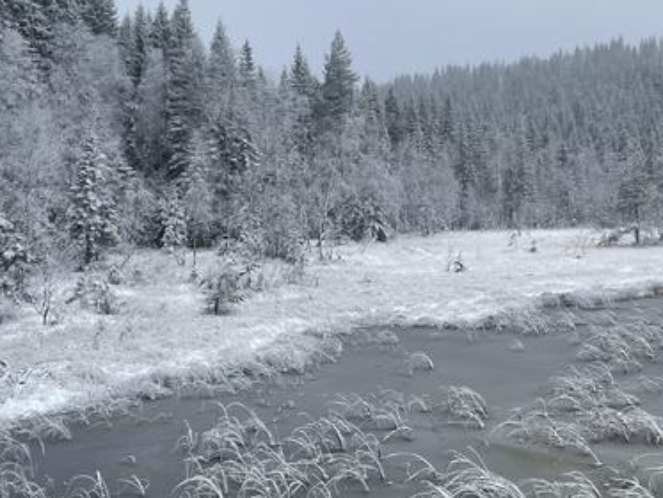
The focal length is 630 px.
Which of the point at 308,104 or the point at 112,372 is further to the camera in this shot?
the point at 308,104

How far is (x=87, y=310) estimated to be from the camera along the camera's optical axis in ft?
81.5

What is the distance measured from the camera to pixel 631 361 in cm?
1619

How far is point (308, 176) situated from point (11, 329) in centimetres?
3956

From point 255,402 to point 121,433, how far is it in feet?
10.00

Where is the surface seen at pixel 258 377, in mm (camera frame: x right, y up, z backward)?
(-1934, -3483, -17285)

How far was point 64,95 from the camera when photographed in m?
43.9

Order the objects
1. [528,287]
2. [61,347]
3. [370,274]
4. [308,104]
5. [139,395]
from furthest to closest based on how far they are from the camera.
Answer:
[308,104], [370,274], [528,287], [61,347], [139,395]

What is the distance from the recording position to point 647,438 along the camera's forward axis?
438 inches

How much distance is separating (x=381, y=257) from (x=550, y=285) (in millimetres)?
18898

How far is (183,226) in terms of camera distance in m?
42.4

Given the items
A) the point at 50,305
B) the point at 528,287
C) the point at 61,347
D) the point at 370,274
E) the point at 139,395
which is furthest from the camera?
the point at 370,274

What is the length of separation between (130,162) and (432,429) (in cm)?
4814

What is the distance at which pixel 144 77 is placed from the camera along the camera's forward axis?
57.8 meters

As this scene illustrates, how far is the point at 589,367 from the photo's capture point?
16120 mm

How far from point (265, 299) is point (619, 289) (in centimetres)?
1617

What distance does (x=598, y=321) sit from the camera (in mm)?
21995

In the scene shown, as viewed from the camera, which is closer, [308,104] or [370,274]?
[370,274]

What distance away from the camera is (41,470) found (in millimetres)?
11867

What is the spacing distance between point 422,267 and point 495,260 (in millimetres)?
5177

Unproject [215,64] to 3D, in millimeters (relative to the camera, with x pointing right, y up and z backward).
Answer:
(-11087, 17925, -61470)

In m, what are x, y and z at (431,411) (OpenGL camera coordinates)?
(2.23, -3.60, -13.83)

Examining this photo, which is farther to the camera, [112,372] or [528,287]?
[528,287]
